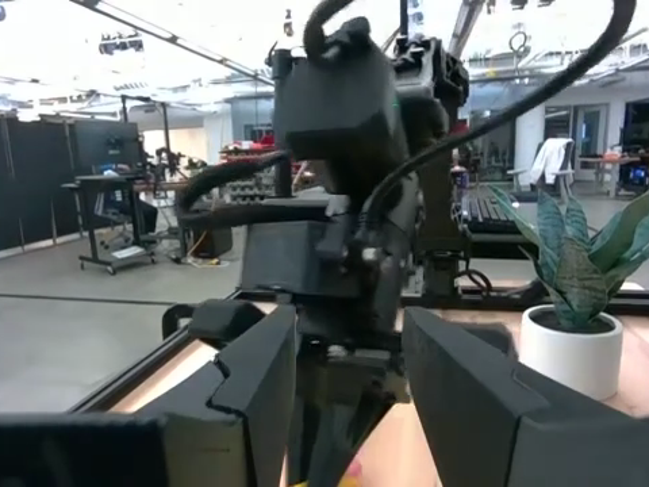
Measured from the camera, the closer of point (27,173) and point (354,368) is point (354,368).
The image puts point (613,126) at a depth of 14.6 ft.
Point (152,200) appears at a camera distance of 13.5 ft.
